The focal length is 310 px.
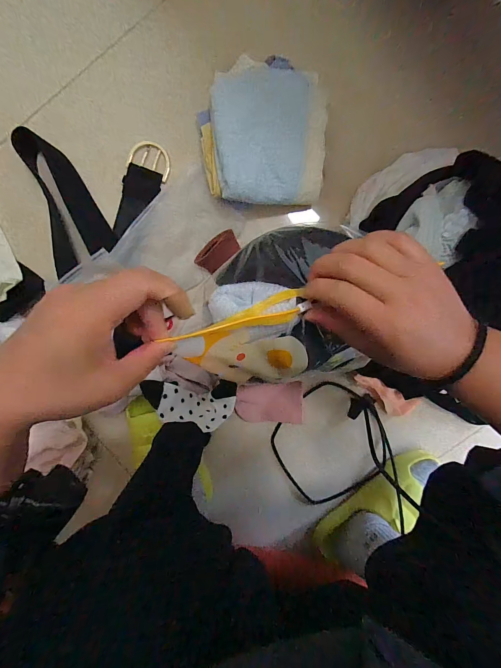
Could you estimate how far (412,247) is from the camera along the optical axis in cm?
20.1

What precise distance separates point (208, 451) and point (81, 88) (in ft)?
1.83

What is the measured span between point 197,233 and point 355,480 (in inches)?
18.51

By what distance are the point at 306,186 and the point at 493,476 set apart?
391 mm

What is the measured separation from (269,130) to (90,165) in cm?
25.2

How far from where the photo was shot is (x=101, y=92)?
41.6 centimetres

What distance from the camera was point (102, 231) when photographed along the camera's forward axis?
0.45m

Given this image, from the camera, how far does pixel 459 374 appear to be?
201 millimetres

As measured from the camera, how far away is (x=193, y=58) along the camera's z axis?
42.8cm

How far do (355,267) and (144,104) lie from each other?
42.4 centimetres

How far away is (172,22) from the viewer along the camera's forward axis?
41.4 cm

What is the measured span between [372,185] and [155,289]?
36.0cm

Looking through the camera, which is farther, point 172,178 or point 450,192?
point 172,178

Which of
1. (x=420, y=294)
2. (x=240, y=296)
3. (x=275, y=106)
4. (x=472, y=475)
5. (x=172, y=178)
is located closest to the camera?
(x=420, y=294)

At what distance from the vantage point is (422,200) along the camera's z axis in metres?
0.33

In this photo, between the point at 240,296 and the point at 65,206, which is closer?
the point at 240,296

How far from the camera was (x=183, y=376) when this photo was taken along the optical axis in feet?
1.48

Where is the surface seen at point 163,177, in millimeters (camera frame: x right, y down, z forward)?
(-127, -228, 445)

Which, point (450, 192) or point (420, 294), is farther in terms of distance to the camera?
point (450, 192)

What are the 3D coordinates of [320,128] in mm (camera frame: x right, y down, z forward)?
(94, -277, 414)

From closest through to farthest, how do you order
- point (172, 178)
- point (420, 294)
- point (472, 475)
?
point (420, 294), point (472, 475), point (172, 178)

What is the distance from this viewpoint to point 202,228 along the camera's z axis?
0.46 metres

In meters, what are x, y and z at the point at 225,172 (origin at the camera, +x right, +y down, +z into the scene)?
(-0.031, -0.206, 0.389)
